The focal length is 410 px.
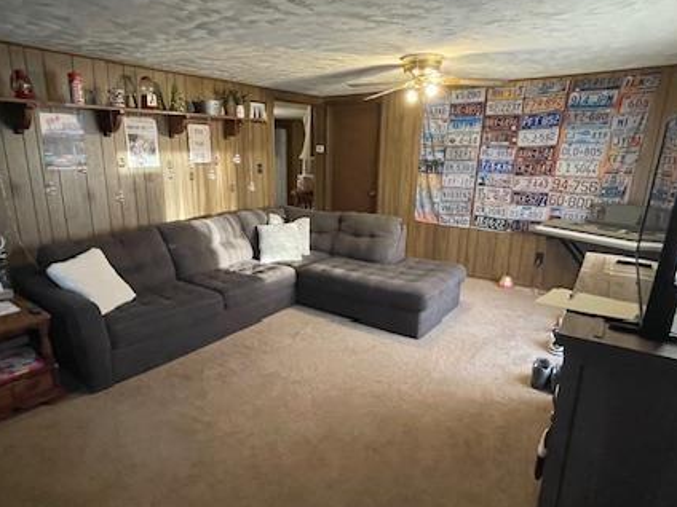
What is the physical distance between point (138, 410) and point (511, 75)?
13.8 feet

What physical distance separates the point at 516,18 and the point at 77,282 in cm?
302

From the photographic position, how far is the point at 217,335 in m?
3.08

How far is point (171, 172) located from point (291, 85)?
1658mm

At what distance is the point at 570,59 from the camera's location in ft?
11.0

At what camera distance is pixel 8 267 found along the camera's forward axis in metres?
2.69

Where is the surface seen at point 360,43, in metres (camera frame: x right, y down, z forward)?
(0.13, -1.38, 2.69)

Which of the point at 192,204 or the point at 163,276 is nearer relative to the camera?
the point at 163,276

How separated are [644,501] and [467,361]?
165 cm

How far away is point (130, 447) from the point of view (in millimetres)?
1951

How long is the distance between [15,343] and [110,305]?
0.55 metres

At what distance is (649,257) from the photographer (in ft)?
5.47

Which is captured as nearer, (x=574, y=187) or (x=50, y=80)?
(x=50, y=80)

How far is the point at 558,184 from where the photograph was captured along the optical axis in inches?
165

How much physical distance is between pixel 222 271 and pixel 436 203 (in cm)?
271

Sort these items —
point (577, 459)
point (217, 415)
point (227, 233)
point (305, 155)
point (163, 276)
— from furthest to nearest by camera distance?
point (305, 155) > point (227, 233) > point (163, 276) > point (217, 415) > point (577, 459)

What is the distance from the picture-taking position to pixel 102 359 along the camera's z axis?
7.77ft

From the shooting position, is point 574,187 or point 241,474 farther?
point 574,187

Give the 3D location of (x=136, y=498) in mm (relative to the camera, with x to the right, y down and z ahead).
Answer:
(-857, 1035, 1664)

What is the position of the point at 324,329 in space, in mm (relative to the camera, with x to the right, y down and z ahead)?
(-124, 628, 3365)

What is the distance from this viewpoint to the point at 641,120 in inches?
150

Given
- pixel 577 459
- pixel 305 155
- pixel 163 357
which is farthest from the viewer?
pixel 305 155

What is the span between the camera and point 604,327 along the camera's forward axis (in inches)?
53.3
